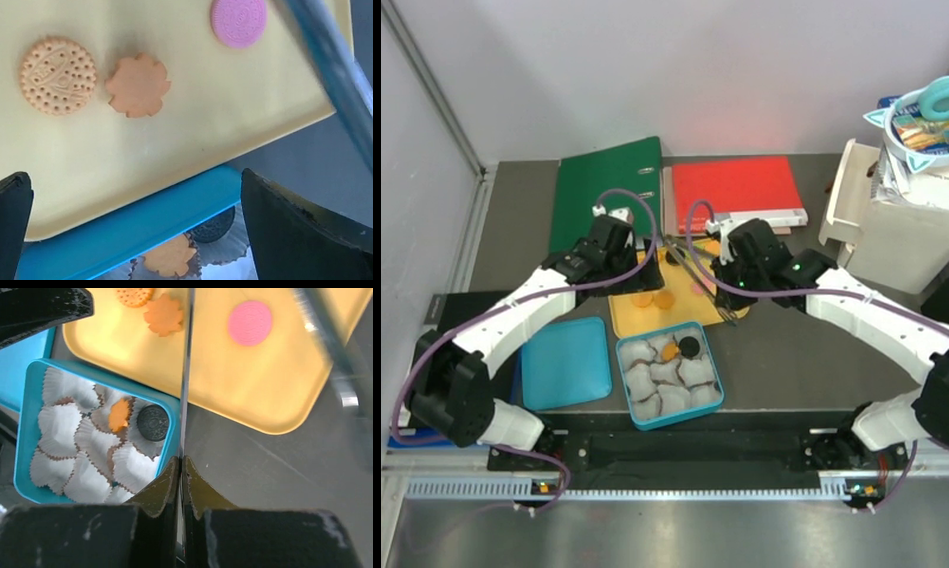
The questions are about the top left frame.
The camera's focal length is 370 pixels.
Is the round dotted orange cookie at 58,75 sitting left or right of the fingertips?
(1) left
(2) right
(1) left
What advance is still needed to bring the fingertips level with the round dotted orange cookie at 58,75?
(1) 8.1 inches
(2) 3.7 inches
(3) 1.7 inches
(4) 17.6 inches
(2) 3.7 inches
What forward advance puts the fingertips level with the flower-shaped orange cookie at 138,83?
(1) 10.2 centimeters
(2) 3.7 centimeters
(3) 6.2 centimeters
(1) 10.2 centimeters
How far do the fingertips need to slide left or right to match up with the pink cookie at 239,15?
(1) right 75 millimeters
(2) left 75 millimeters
(1) right 75 millimeters
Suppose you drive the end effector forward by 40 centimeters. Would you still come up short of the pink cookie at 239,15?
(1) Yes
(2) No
(2) No
